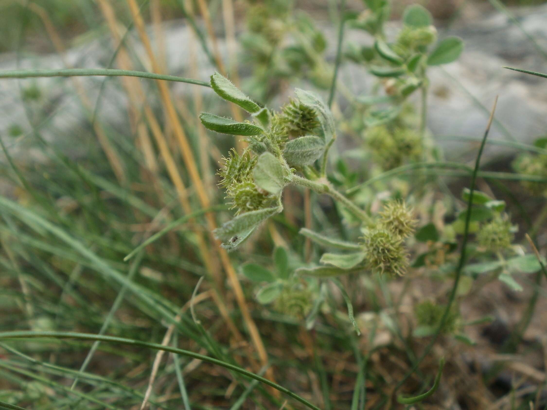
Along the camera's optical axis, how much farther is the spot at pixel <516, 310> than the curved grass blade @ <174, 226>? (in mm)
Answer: 25 millimeters
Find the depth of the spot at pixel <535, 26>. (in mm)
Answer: 155 millimeters
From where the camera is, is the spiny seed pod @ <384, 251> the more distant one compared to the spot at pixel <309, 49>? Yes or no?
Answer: no
